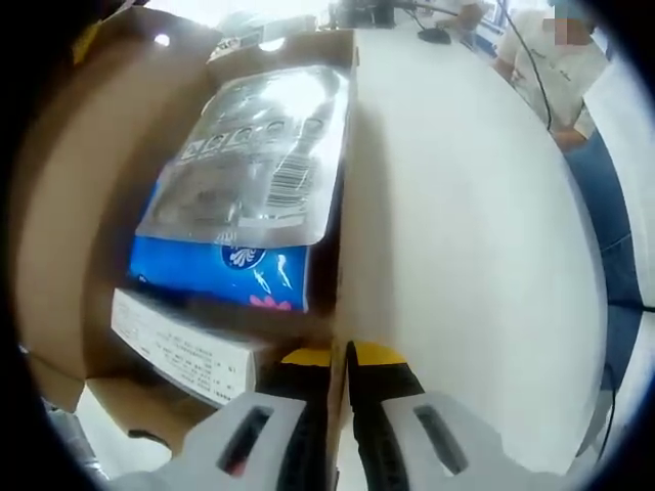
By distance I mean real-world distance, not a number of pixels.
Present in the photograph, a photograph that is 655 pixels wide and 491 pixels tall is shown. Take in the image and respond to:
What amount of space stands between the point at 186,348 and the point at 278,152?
0.331 ft

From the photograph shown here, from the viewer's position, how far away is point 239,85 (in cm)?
13.6

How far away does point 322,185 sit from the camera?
0.284 feet

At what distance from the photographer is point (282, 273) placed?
0.083 metres

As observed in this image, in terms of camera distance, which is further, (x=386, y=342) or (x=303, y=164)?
(x=386, y=342)

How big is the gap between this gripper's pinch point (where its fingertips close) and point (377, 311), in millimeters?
29

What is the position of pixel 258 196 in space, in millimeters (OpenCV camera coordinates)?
(-35, -23, 87)

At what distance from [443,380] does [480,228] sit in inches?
4.29

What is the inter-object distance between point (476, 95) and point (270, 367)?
36.0 centimetres

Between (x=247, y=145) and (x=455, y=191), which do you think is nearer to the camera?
(x=247, y=145)

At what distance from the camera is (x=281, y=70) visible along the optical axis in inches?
5.32

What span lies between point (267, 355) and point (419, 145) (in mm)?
189

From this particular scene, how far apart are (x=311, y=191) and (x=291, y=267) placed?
31mm

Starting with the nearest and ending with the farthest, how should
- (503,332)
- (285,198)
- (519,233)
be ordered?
(285,198) < (503,332) < (519,233)

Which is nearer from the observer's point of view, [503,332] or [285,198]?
[285,198]

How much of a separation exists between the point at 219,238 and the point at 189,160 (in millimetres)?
74

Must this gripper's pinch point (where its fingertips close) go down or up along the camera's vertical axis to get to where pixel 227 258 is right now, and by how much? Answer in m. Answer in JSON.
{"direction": "up", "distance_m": 0.047}

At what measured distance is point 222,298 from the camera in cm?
8.9

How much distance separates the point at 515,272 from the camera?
0.399 feet

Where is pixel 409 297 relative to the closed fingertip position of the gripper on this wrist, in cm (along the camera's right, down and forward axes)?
(4.6, -2.1, 0.3)

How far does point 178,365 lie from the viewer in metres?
0.067

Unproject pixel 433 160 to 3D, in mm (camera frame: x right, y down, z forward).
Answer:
(79, -75, 160)

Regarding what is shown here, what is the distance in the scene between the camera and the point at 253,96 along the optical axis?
123 millimetres

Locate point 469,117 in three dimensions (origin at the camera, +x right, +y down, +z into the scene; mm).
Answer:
(146, -148, 178)

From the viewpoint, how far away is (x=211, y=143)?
109 millimetres

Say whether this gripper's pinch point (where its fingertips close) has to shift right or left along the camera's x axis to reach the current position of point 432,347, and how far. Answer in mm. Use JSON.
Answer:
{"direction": "right", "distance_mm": 60}

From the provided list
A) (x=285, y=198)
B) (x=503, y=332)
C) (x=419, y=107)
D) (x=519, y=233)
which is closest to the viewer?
(x=285, y=198)
